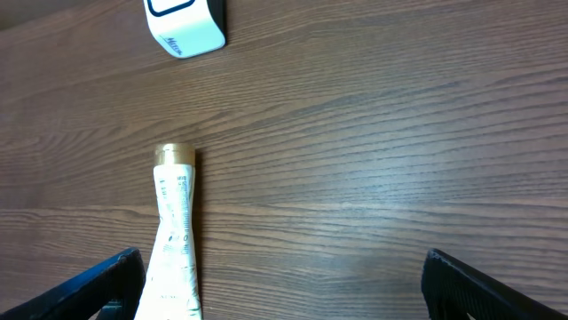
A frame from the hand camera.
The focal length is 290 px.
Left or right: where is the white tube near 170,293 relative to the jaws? left
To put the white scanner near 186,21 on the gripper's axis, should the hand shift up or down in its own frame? up
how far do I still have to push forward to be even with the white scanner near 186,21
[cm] 31.8 cm
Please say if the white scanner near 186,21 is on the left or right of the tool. left
